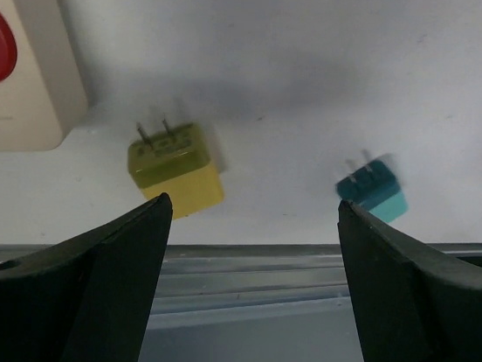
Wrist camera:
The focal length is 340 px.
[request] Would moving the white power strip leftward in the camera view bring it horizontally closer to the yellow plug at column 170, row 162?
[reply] no
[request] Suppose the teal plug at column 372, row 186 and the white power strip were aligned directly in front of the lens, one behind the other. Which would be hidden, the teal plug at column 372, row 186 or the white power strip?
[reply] the teal plug
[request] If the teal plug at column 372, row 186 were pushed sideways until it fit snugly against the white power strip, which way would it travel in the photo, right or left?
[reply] left
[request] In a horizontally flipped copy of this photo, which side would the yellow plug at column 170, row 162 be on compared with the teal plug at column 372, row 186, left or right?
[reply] right
